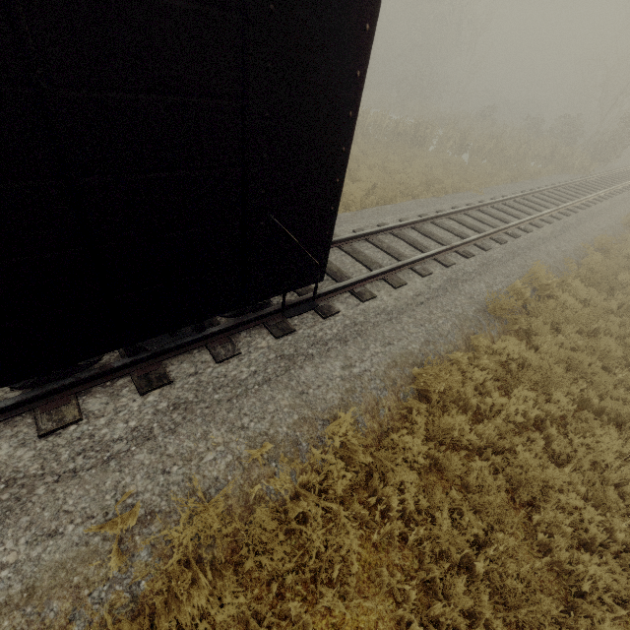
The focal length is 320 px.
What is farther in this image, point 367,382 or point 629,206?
point 629,206

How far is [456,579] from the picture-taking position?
11.3 feet

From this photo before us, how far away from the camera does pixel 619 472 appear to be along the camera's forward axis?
15.6 feet

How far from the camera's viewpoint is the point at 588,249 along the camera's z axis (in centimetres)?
1116

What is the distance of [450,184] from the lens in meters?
14.3

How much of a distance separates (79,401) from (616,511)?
7490 millimetres

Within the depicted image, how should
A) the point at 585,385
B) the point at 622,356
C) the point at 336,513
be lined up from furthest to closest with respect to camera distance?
the point at 622,356
the point at 585,385
the point at 336,513

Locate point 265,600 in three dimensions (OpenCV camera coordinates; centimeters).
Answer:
(-52, 298, 328)

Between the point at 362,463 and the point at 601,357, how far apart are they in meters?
6.08

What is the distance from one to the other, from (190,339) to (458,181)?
16.6 metres

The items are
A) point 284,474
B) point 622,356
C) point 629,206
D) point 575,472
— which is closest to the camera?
point 284,474

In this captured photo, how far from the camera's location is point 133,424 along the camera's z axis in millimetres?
3820

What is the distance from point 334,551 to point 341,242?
20.9ft

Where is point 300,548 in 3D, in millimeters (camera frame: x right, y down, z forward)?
(-166, 2719, 3664)

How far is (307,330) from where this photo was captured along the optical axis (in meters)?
5.50

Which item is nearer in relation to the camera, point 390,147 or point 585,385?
point 585,385

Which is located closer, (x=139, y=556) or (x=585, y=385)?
(x=139, y=556)

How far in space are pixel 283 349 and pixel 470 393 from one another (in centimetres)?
325

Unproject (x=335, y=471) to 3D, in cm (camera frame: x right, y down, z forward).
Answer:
(25, 190, 383)

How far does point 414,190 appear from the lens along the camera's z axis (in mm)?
13484

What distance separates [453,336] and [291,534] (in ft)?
15.0

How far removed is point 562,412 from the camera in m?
5.38

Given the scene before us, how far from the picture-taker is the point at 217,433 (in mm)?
4008
